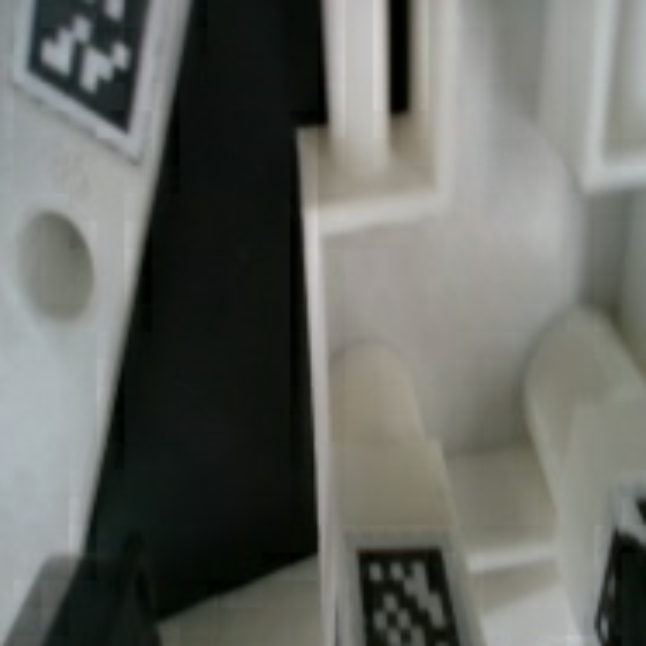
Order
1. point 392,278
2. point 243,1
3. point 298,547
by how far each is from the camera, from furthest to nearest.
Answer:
point 298,547
point 392,278
point 243,1

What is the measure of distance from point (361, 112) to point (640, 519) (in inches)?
3.35

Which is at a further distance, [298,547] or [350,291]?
[298,547]

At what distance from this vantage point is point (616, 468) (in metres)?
0.13

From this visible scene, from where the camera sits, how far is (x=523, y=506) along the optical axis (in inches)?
6.64

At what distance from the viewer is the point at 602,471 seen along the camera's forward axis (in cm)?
13.6

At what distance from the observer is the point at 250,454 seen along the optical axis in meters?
0.18

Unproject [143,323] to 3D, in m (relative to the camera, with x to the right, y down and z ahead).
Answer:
(-0.052, 0.000, 0.162)

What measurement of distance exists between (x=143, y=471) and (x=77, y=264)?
0.06m

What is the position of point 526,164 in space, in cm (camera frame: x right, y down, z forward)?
(5.8, -2.5, 15.2)

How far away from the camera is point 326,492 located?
0.479ft

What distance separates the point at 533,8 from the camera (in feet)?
0.46

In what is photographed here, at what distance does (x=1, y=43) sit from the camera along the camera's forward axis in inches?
4.22

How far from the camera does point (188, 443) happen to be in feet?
0.58

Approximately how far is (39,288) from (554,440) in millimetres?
135

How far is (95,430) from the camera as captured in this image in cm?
13.5

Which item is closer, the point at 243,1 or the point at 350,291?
the point at 243,1

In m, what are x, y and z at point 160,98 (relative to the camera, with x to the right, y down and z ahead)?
(-0.033, -0.026, 0.112)

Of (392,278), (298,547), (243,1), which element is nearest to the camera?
(243,1)

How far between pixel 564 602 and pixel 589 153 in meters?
0.08

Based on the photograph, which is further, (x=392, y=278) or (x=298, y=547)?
(x=298, y=547)

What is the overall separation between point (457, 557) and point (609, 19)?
75 millimetres

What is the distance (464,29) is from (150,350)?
0.10 meters
